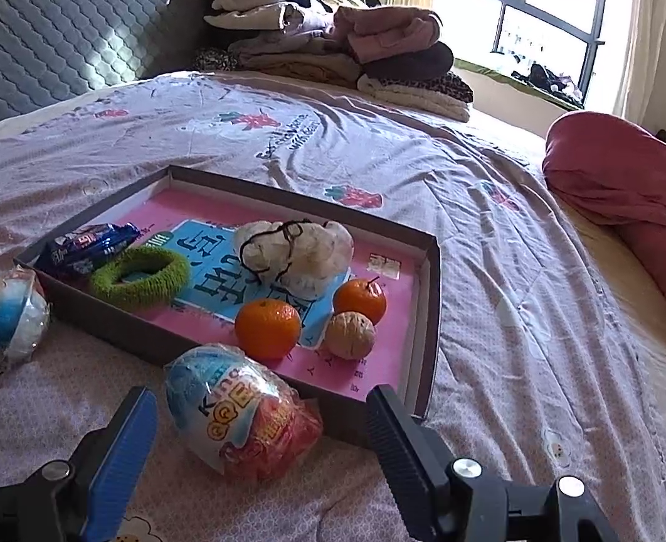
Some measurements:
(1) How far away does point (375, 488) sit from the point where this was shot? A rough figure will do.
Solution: 182 millimetres
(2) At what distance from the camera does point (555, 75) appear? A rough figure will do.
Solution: 2512 millimetres
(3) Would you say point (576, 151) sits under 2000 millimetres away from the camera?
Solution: yes
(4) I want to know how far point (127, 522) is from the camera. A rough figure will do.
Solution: 134 millimetres
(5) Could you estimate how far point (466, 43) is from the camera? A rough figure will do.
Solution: 2805 millimetres
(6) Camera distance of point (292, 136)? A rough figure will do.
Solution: 619 millimetres
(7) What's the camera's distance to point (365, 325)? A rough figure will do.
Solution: 244 millimetres
